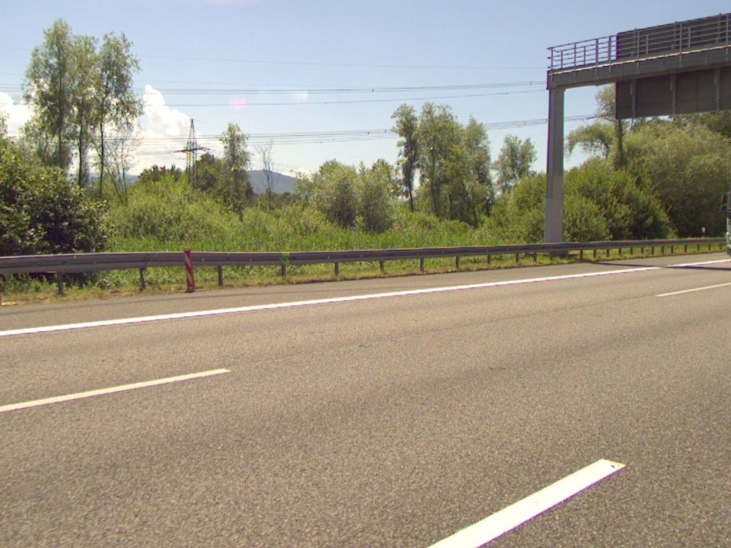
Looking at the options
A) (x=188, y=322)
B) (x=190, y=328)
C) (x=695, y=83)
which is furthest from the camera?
(x=695, y=83)

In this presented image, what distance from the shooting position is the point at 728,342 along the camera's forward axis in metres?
9.63

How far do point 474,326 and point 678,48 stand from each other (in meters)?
23.5

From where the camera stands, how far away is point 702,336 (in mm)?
10069

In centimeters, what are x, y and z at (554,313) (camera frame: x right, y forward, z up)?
(295, 1209, -59)

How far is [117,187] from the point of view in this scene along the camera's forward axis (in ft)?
128

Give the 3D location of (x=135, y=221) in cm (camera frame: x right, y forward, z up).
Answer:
(-1064, 3138, 227)

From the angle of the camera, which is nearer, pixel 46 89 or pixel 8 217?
pixel 8 217

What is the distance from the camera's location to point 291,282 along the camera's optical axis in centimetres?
1703

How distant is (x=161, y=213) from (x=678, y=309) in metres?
24.4

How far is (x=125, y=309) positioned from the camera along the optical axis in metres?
11.3

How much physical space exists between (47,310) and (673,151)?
5470cm

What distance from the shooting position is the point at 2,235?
14976mm

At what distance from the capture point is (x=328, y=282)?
56.0ft

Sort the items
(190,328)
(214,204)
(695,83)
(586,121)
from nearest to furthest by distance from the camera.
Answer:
(190,328), (695,83), (214,204), (586,121)

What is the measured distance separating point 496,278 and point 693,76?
52.7 feet

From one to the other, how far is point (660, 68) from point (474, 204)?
35.1 metres

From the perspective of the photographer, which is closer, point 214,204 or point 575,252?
point 575,252

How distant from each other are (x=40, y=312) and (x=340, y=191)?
34936mm

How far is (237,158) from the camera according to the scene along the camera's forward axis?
2604 inches

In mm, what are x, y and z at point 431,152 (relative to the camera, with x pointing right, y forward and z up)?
(6823, 76794, 12533)

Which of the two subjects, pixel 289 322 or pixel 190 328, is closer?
pixel 190 328

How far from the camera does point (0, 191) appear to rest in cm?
1542
